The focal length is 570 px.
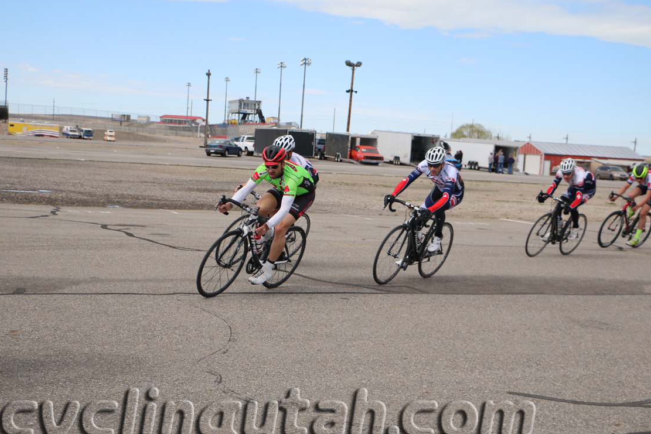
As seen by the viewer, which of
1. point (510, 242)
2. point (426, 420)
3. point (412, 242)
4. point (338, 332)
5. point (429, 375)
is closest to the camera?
point (426, 420)

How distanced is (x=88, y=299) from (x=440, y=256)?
5.05m

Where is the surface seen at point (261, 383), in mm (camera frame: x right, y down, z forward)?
(-464, 1206, 4181)

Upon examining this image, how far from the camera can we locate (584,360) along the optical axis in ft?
17.1

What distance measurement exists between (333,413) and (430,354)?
1.53 m

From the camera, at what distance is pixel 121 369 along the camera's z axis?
4227mm

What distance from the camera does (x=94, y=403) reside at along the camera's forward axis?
3.67 meters

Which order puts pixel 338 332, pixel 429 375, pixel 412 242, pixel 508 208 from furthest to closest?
pixel 508 208 → pixel 412 242 → pixel 338 332 → pixel 429 375

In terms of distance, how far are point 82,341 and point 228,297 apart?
1.97 m

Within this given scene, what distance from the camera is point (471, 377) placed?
15.1ft

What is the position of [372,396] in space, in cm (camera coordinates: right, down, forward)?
(33, 128, 412)

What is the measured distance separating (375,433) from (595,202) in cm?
2690

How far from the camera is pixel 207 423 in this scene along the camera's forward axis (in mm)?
3572

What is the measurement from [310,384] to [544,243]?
8.12 metres

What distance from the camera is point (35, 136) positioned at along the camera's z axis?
6710 cm

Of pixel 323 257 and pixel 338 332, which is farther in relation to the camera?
pixel 323 257

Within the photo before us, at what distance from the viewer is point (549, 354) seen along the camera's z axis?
532 cm

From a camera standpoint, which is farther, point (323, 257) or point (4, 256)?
point (323, 257)

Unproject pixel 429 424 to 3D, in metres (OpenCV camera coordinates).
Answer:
(0.68, 1.35, 3.78)

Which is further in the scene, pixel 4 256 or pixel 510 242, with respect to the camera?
pixel 510 242

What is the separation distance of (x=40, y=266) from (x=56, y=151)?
31.7 m

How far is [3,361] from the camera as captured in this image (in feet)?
13.8

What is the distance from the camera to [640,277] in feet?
30.9
